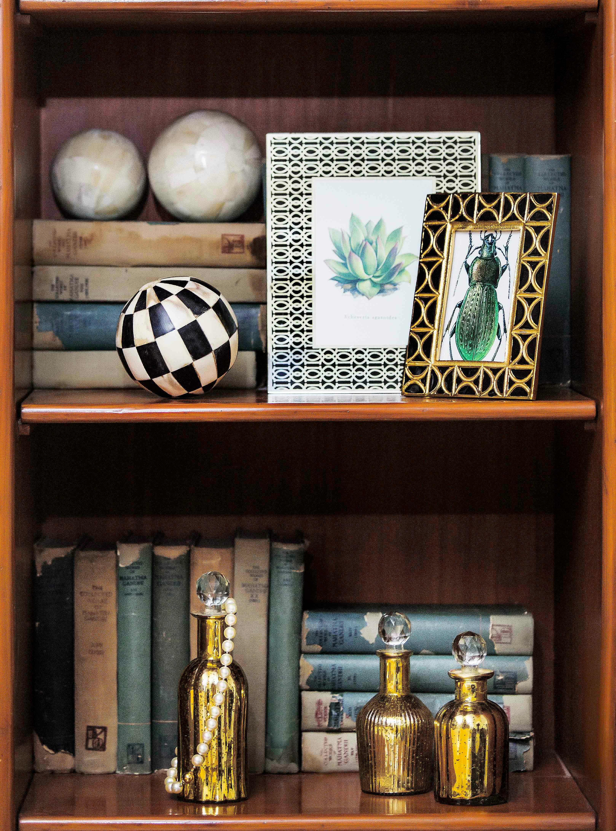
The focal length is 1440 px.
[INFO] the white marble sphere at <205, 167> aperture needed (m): 0.1
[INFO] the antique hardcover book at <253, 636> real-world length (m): 0.2
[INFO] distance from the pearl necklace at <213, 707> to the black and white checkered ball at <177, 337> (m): 0.3
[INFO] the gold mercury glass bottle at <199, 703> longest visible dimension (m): 0.2
